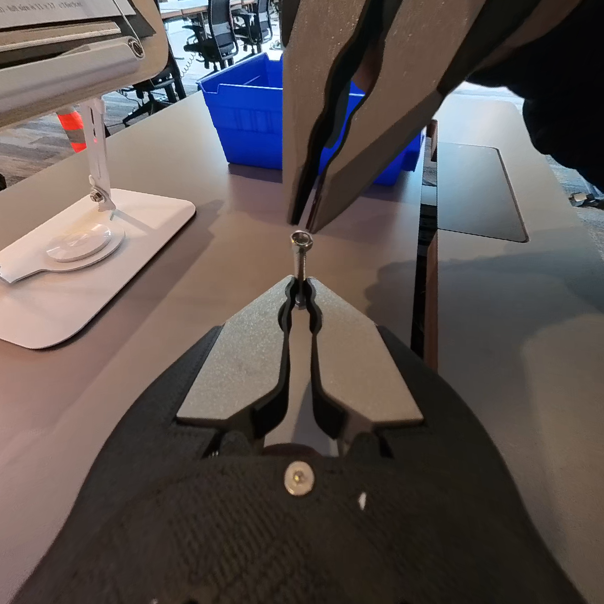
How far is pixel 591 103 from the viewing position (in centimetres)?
15.6

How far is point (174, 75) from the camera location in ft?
8.587

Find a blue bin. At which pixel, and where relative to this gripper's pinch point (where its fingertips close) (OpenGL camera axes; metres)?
[248, 111], offset (-0.070, 0.235, -0.180)

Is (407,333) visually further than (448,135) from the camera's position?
No

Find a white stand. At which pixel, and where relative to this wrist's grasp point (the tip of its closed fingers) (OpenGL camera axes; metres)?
[98,261], offset (-0.214, 0.028, -0.114)

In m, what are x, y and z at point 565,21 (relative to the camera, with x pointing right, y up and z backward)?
(0.130, 0.138, -0.125)

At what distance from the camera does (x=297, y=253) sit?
0.396 feet

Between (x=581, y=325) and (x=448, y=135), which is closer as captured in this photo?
(x=581, y=325)

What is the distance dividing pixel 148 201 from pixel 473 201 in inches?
16.86

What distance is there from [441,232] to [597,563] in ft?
0.880

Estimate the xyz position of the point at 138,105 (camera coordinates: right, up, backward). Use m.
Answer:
(-1.869, 2.247, -2.903)

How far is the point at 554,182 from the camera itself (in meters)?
0.354

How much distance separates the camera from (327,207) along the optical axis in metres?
0.106

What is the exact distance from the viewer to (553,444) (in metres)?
0.159

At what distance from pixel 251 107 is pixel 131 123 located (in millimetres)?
3351

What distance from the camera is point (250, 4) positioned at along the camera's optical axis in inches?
142.63

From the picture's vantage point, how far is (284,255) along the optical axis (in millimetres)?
273

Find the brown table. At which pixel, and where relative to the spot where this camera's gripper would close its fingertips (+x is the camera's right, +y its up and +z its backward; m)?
[163, 327], offset (-0.119, -0.037, -0.067)

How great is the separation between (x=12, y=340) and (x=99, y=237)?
127 mm

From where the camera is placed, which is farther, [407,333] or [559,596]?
[407,333]

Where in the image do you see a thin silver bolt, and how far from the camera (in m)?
(301, 258), 0.123 m
